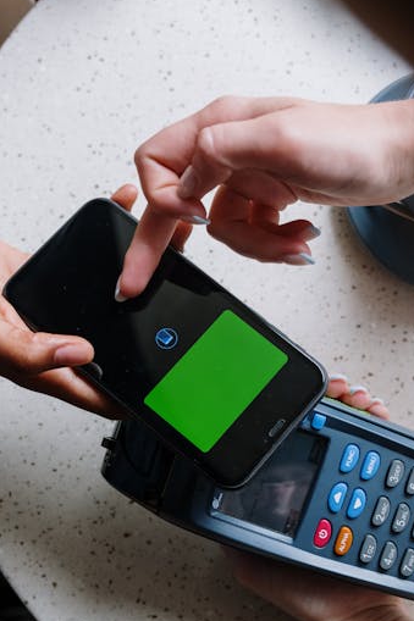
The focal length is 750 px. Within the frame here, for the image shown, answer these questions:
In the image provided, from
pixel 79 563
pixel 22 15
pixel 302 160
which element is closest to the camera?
pixel 302 160

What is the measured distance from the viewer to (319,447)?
1.56 ft

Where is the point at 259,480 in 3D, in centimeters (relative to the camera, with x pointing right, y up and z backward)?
(3, -11, -47)

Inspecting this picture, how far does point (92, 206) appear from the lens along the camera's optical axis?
0.46 m

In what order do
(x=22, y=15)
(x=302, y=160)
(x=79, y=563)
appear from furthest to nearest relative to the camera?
(x=22, y=15) > (x=79, y=563) > (x=302, y=160)

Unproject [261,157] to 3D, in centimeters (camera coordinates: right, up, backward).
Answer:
(3, 9, -43)

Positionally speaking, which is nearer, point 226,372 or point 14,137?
point 226,372

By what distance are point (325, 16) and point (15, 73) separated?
23cm

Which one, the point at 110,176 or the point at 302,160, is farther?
the point at 110,176

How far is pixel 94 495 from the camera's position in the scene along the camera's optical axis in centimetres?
53

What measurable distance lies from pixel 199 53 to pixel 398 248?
21 centimetres

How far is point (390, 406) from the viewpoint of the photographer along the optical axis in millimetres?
530

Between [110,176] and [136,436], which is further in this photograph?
[110,176]

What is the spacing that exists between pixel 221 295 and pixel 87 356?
0.09 m

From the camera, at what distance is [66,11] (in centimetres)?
58

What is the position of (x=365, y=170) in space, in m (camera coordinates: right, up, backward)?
(0.09, 0.08, -0.44)

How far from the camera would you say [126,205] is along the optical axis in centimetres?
48

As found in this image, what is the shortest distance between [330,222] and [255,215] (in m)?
0.07

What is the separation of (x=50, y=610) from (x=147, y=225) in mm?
276

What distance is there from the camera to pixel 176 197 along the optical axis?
1.46 ft

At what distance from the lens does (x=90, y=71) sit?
1.87ft

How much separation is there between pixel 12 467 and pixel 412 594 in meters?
0.28

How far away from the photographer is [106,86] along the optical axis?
0.57 metres
